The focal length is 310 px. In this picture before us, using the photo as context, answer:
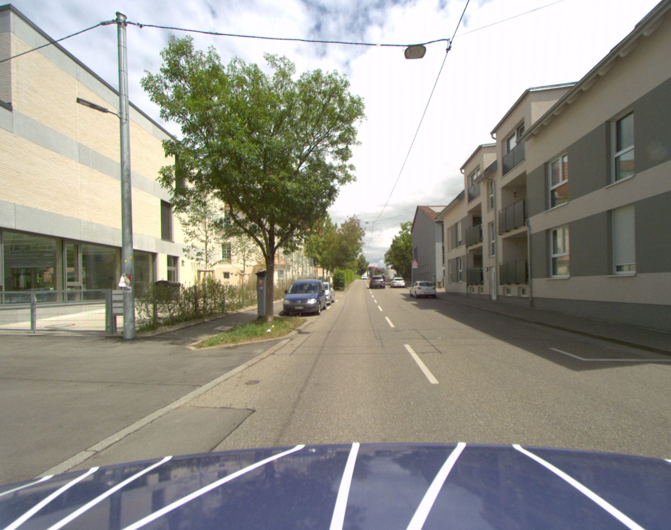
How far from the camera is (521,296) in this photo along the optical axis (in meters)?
15.3

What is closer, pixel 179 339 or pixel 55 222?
pixel 179 339

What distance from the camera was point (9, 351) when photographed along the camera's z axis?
840 centimetres

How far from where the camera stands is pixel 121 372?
20.5 ft

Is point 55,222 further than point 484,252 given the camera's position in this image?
No

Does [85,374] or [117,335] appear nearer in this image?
[85,374]

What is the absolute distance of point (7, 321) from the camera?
39.7 ft

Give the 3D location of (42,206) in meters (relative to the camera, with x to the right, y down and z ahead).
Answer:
(-11.76, -2.30, 13.76)

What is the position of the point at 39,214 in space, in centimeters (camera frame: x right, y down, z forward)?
(-1176, -196, 1357)

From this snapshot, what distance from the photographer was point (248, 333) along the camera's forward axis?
8915 millimetres

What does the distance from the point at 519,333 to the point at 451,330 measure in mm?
2122

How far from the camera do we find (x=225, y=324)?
40.0ft

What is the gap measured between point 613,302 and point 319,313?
11.2 meters

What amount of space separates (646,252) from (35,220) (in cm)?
2119

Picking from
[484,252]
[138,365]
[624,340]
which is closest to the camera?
[138,365]

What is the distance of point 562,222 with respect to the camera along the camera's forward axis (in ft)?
39.3

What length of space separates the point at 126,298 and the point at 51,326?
601 centimetres

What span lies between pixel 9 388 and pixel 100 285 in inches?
718

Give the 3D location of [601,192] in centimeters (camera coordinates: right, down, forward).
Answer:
(883, -238, 995)

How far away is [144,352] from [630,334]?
12.9 meters

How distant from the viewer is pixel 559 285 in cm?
1204

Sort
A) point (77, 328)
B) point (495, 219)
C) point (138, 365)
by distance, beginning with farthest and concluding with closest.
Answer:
point (495, 219), point (77, 328), point (138, 365)

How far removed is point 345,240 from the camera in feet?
138
